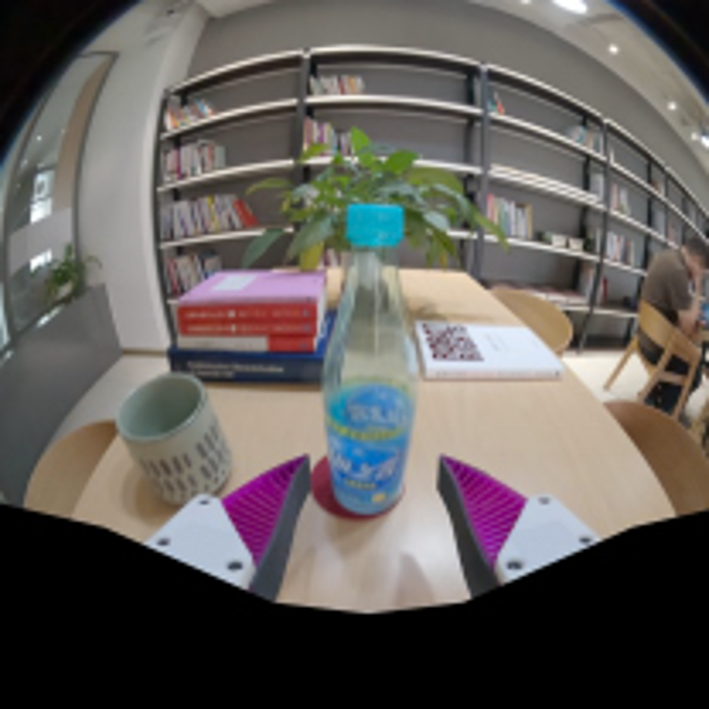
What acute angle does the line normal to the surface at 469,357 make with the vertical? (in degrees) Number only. 1
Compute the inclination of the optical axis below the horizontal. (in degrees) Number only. 29
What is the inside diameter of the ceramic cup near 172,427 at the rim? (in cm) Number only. 9
